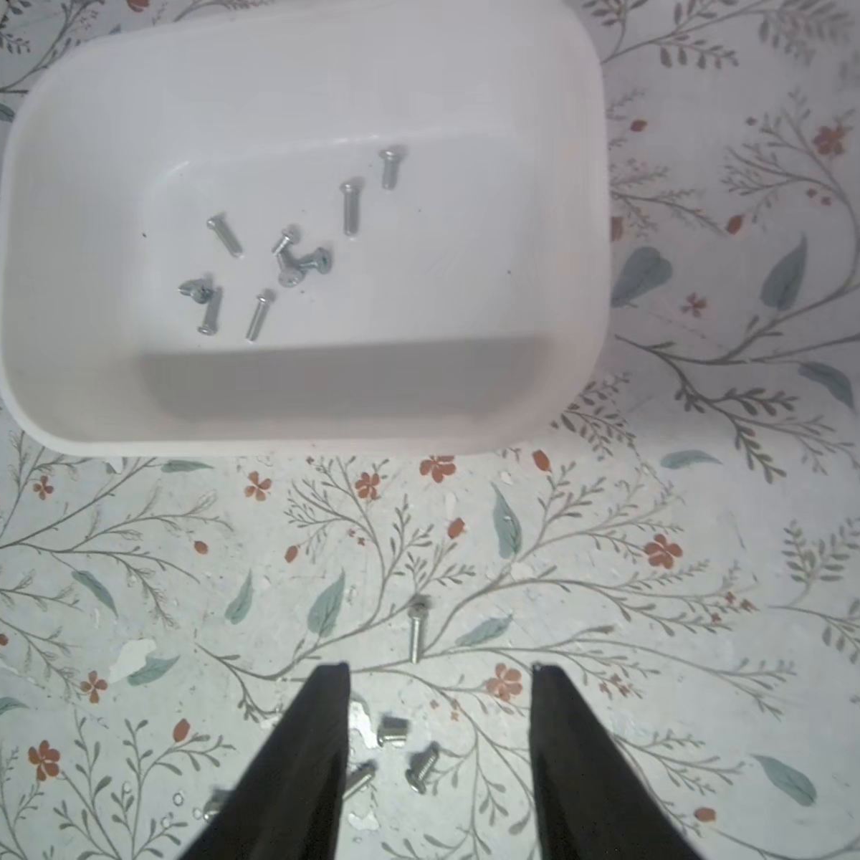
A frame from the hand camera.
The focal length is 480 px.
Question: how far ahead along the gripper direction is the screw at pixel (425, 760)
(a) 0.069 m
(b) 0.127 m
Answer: (a)

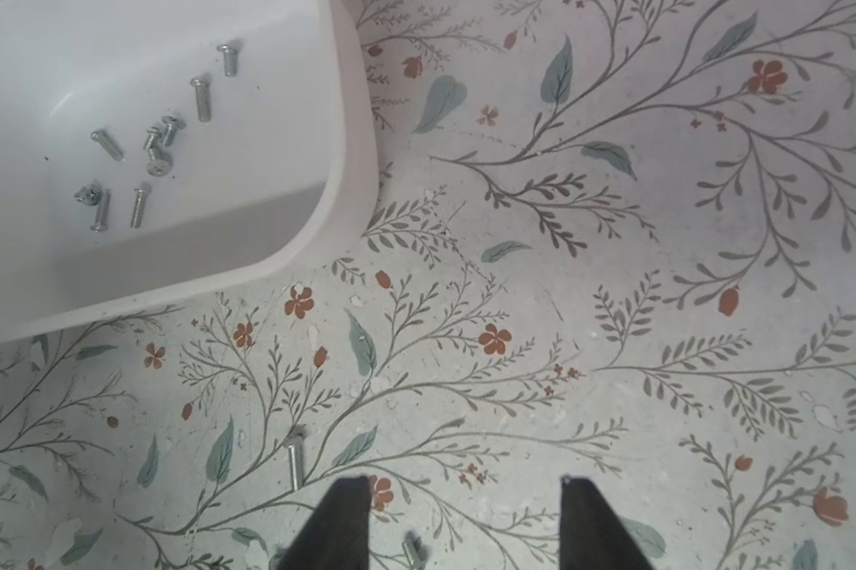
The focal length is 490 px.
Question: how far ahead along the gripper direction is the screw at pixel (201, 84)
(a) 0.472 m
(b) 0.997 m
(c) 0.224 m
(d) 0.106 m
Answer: (c)

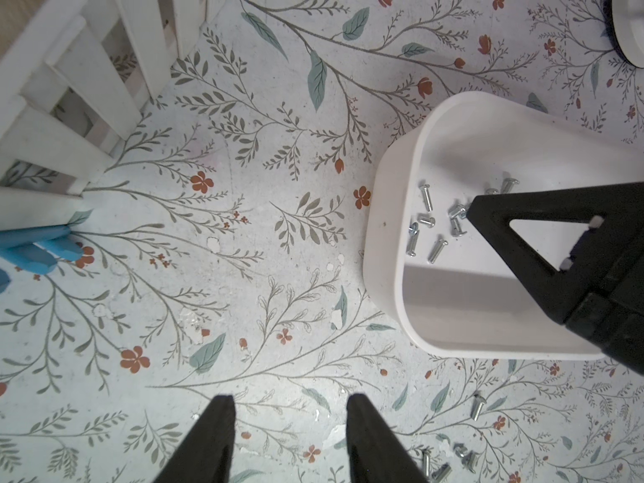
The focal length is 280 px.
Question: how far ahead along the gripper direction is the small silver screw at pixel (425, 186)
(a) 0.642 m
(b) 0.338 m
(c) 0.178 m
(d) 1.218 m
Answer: (c)

